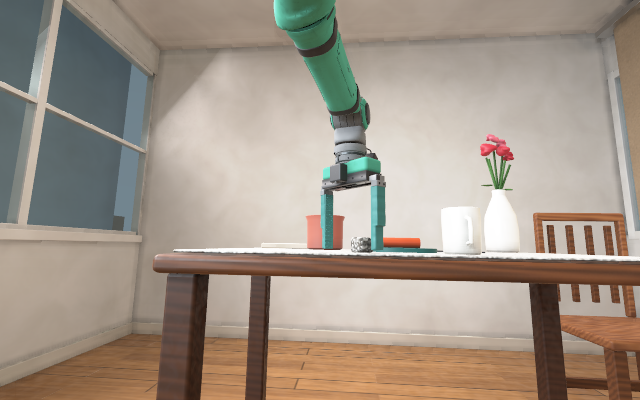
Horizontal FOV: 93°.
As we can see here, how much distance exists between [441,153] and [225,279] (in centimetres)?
212.7

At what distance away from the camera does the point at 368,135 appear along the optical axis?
266.2cm

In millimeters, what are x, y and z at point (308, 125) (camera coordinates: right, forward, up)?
(-103, 2723, 668)

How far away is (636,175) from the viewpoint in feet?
7.32

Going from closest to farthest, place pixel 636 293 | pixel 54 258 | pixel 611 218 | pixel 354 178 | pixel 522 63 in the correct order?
pixel 354 178
pixel 611 218
pixel 54 258
pixel 636 293
pixel 522 63

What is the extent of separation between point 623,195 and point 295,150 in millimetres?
2653

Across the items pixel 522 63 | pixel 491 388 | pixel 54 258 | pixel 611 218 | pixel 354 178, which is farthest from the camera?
pixel 522 63

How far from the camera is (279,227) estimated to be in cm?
260.7

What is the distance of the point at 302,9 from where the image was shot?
393 mm

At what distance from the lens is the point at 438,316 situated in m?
2.39

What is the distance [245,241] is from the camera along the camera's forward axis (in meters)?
2.61

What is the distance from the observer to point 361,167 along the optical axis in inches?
22.98

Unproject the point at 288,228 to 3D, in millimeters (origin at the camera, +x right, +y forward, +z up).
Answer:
(-270, 2599, -244)

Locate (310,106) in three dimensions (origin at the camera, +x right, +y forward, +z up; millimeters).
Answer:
(-86, 2749, 847)

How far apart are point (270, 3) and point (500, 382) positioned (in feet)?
9.89

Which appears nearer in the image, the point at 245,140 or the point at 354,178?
the point at 354,178

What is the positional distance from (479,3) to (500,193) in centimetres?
205.2

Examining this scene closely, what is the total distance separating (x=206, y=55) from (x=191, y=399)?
3069 millimetres

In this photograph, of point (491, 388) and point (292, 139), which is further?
point (292, 139)

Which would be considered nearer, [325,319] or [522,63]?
[325,319]

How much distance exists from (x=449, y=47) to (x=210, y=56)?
2.22 metres

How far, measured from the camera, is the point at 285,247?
1.05 metres

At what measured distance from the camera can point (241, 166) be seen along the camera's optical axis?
8.921ft
